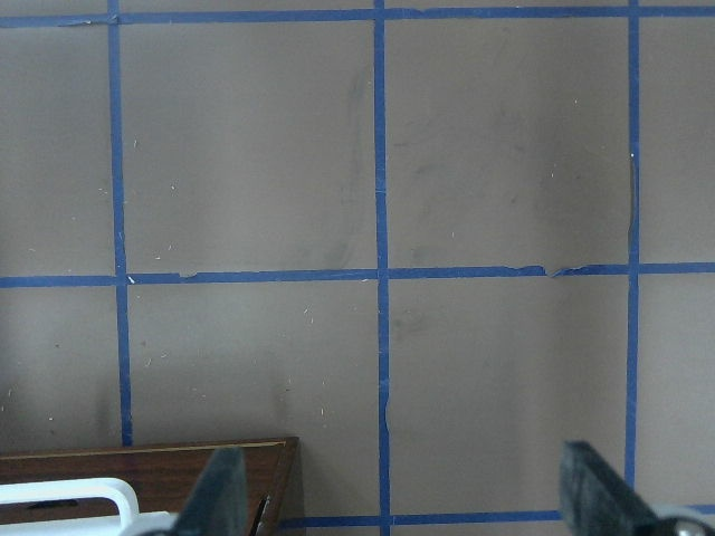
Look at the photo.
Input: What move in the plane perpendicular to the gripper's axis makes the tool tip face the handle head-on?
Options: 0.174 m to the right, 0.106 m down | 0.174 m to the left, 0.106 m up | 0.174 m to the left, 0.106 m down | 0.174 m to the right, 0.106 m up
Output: 0.174 m to the left, 0.106 m down
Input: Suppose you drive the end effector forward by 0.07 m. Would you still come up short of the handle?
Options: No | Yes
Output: Yes
